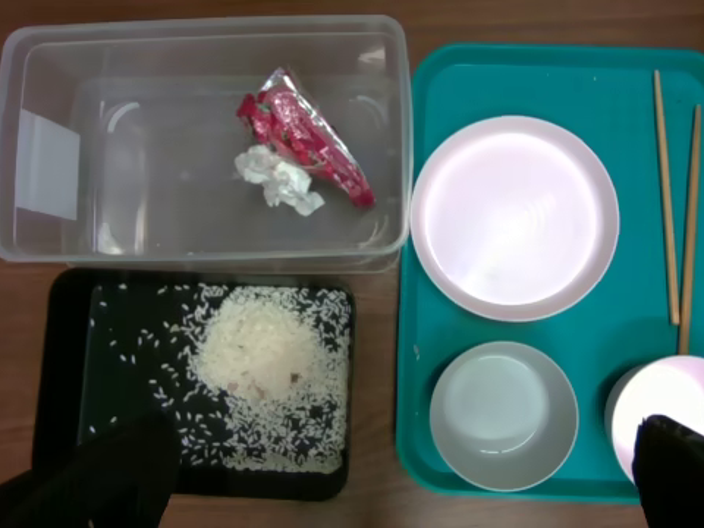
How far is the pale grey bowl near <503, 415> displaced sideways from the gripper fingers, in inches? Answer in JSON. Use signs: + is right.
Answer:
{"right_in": 3.3}
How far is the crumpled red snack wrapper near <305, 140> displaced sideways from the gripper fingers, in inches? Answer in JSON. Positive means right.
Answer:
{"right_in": -3.4}
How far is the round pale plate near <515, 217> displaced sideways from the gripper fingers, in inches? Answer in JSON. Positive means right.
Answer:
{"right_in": 3.8}
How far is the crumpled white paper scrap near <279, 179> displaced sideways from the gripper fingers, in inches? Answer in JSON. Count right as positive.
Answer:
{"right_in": -4.4}
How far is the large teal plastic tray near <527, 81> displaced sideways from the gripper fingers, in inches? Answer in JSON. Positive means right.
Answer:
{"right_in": 4.4}
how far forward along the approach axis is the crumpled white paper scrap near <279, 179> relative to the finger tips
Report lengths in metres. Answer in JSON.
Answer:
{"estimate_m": 0.326}
